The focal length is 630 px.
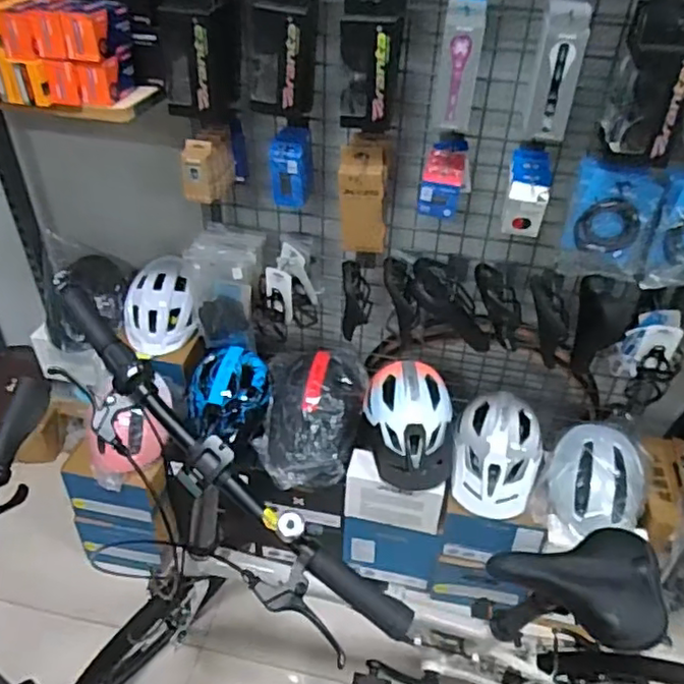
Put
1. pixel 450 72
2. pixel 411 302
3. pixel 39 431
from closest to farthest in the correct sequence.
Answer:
pixel 450 72, pixel 411 302, pixel 39 431

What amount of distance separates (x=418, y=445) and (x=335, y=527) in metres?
0.31

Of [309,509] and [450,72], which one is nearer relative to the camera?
[450,72]

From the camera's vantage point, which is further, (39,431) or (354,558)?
(39,431)

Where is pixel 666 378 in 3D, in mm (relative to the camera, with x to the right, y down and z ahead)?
(683, 76, 1324)

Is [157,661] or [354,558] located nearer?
[157,661]

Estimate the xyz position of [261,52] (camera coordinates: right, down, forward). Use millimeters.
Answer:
(-144, -514, 1116)

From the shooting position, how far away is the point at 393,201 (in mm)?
1412

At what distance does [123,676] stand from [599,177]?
149.3 cm

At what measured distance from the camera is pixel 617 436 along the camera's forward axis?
147.1 centimetres

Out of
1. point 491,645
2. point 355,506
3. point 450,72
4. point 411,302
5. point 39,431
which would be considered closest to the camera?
point 450,72

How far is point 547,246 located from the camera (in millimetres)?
1389

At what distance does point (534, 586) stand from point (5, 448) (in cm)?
74.2

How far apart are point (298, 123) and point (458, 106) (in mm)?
361

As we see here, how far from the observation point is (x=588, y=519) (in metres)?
1.41

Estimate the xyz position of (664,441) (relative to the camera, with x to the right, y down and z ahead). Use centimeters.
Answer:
(84.0, 25.9, 163.7)

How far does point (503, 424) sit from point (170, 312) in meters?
0.89

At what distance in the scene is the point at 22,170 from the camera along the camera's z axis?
1.59 meters

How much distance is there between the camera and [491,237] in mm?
1398

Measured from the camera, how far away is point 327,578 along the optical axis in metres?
0.71

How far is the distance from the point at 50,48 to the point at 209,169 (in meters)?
0.34

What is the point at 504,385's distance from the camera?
5.372ft

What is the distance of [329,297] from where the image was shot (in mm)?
1564
